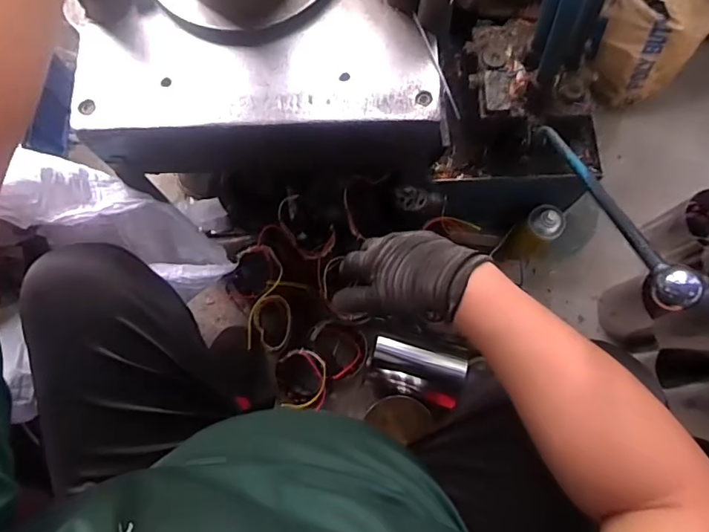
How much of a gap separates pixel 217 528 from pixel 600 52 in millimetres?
1116

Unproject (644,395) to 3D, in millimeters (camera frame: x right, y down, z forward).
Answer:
(230, 103, 398)

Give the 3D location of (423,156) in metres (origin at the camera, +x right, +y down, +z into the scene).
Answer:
(0.102, -0.162, 0.741)

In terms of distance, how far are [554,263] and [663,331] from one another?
24.0 centimetres

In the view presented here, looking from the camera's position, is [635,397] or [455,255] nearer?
[635,397]

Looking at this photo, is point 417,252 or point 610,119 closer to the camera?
point 417,252

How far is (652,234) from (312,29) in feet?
2.70

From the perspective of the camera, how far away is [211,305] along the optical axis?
3.257 feet

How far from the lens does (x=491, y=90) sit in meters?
0.72

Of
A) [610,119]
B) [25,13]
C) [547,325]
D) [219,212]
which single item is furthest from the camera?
[610,119]

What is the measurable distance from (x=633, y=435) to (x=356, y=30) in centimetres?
54.7

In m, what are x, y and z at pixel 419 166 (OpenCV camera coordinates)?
(0.098, -0.151, 0.758)

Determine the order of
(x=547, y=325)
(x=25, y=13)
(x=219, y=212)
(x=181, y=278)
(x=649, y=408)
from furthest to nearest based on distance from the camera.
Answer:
(x=219, y=212)
(x=181, y=278)
(x=547, y=325)
(x=649, y=408)
(x=25, y=13)

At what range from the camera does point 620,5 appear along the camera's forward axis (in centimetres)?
96.0

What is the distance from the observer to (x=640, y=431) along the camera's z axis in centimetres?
38.5

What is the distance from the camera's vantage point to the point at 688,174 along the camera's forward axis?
1.14 metres

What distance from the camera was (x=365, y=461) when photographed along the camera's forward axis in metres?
0.46

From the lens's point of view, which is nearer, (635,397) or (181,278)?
(635,397)

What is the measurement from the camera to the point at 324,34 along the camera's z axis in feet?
2.11

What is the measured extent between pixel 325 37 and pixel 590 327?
72.3cm

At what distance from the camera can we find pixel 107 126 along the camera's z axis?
2.022ft

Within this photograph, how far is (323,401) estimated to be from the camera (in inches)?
35.22

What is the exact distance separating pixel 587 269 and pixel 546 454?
26.10 inches
